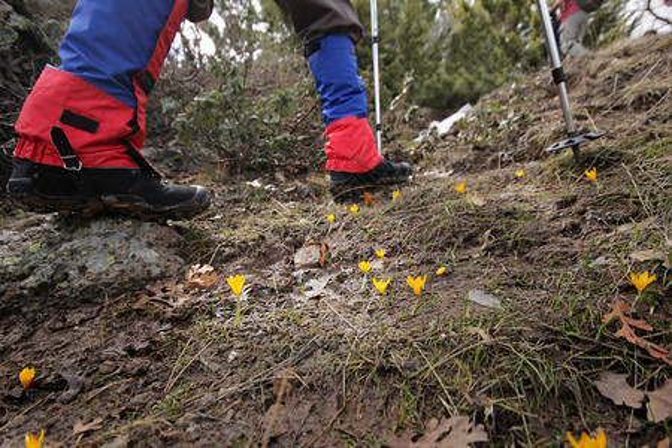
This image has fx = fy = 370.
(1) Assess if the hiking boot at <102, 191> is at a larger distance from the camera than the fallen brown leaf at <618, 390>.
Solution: yes
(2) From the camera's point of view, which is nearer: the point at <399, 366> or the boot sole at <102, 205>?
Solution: point at <399, 366>
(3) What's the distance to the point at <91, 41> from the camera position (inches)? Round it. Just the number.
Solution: 20
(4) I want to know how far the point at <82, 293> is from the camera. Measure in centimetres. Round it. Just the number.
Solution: 49
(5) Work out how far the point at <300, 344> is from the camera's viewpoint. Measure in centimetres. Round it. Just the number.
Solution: 39
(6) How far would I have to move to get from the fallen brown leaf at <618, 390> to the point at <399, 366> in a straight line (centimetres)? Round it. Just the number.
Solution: 18
